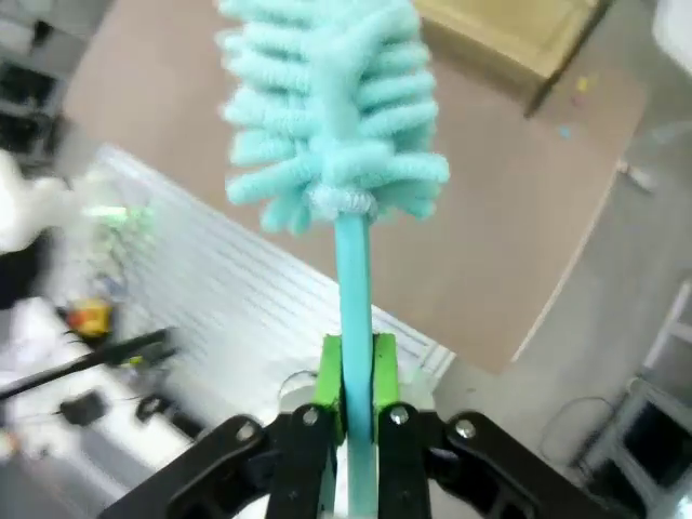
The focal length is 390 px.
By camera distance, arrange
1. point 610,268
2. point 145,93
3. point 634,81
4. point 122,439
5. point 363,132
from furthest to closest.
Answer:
point 610,268
point 122,439
point 145,93
point 634,81
point 363,132

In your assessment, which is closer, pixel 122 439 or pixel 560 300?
pixel 122 439

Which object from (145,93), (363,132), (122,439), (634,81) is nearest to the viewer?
(363,132)

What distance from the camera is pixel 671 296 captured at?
1.27 meters

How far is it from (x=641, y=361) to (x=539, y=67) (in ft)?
5.05

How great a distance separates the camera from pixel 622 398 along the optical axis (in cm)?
134.3

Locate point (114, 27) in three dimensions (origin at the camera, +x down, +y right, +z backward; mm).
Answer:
(-600, -582, -729)

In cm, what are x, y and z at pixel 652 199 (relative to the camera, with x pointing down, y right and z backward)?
(-27.8, 129.8, -126.4)

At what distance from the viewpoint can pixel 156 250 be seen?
2.909ft

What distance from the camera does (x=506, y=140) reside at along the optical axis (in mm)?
574

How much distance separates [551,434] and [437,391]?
574 mm

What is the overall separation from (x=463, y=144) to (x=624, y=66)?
4.509 feet

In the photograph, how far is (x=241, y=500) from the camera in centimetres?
9.2

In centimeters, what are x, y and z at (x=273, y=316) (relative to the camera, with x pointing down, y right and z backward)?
(11.0, -15.5, -83.1)

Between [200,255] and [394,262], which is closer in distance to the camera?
[394,262]

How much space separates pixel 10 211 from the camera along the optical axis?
21.48 inches

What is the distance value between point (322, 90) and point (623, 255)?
1673 millimetres

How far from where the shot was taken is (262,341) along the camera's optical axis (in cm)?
84.1

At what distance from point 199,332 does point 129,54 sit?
0.69 meters

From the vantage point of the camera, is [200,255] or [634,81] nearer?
[634,81]

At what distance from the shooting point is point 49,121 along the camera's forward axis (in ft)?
5.51

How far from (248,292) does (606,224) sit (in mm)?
1374

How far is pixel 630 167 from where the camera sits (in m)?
1.27
